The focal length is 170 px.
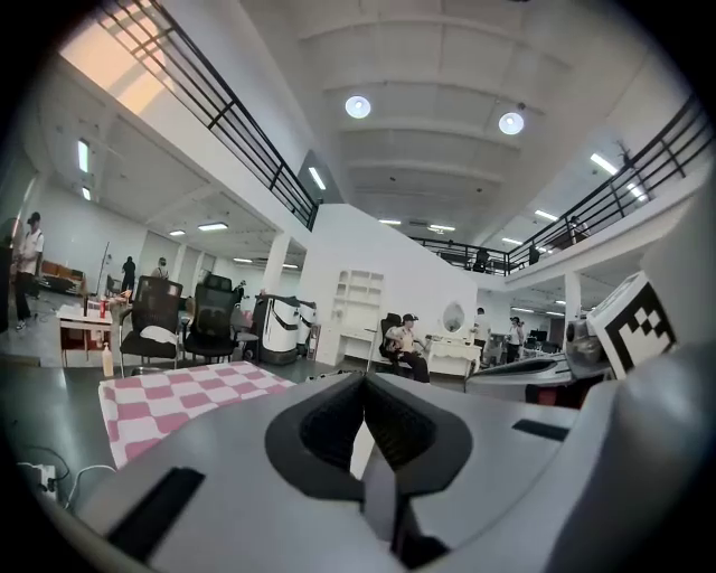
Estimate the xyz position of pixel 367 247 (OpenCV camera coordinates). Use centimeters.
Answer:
(13.7, -87.4, 349.1)

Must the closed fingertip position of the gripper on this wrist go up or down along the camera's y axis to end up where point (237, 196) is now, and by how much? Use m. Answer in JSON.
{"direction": "up", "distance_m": 1.372}

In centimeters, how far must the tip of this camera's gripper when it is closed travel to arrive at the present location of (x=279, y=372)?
247.7

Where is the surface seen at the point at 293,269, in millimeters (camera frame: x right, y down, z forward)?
(-2368, -718, 5717)

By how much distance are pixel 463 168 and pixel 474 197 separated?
4.268 feet

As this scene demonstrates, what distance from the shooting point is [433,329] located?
303.2 cm

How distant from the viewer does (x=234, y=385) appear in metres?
0.442

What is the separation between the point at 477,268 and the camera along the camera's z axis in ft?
14.593

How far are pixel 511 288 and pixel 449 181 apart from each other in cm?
386.0

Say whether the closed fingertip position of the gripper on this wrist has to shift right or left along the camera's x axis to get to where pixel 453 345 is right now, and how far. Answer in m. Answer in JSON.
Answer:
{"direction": "right", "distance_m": 1.584}

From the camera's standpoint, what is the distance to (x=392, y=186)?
5.481 m

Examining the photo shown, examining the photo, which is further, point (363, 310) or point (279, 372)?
point (363, 310)

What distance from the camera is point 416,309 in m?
3.142

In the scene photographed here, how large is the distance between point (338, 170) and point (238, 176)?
3.507 metres

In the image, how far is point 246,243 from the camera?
14.526 feet

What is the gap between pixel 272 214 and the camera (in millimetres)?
2597

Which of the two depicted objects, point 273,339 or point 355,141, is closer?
point 273,339

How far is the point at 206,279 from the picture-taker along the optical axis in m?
1.571

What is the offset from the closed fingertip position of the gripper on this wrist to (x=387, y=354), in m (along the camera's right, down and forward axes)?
(0.440, 1.035, 2.618)

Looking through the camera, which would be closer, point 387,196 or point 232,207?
point 232,207

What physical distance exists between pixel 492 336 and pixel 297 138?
26.228 feet

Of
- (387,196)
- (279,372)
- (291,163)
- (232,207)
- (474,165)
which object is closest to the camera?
(279,372)

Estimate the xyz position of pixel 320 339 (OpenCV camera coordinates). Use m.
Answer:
(-0.708, 0.881, 2.863)

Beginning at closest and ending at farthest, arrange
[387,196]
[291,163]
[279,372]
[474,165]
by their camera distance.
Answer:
1. [279,372]
2. [291,163]
3. [474,165]
4. [387,196]

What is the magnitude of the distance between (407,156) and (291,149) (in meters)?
3.353

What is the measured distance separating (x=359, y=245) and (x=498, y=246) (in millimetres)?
7048

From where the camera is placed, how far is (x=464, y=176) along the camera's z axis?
4.301 m
